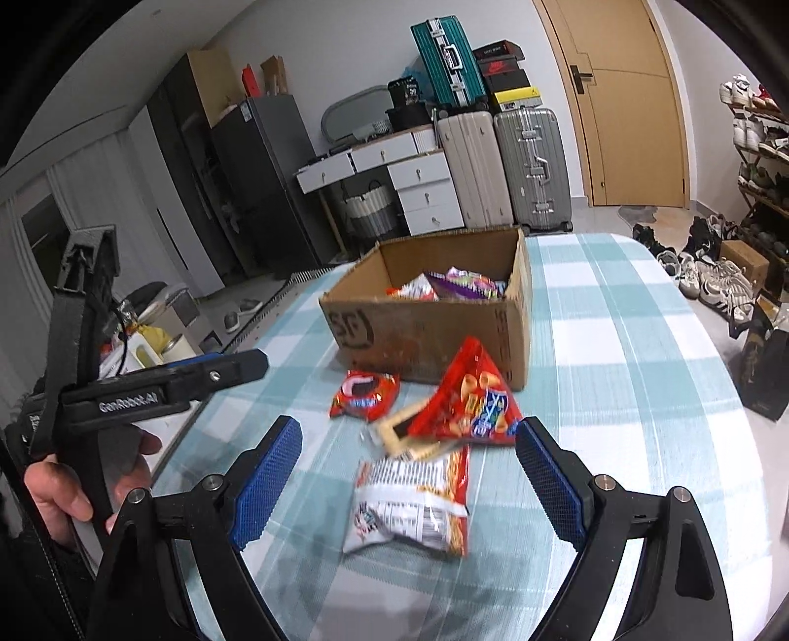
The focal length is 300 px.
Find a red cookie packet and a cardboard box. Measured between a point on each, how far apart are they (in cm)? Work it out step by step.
Red cookie packet: pixel (363, 395), depth ≈ 31.8 cm
Cardboard box: pixel (428, 326), depth ≈ 28.2 cm
Offset across the image ≈ 9.8 cm
Depth offset = 31.8 − 28.2 = 3.6 cm
Distance = √(offset across the image² + depth offset²) = √(9.8² + 3.6²) = 10.4 cm
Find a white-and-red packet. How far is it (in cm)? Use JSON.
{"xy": [411, 503], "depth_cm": 18.8}
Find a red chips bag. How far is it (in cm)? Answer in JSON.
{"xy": [468, 402], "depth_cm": 23.7}
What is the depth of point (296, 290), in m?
2.28
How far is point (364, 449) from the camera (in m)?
0.30
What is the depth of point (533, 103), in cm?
129.8
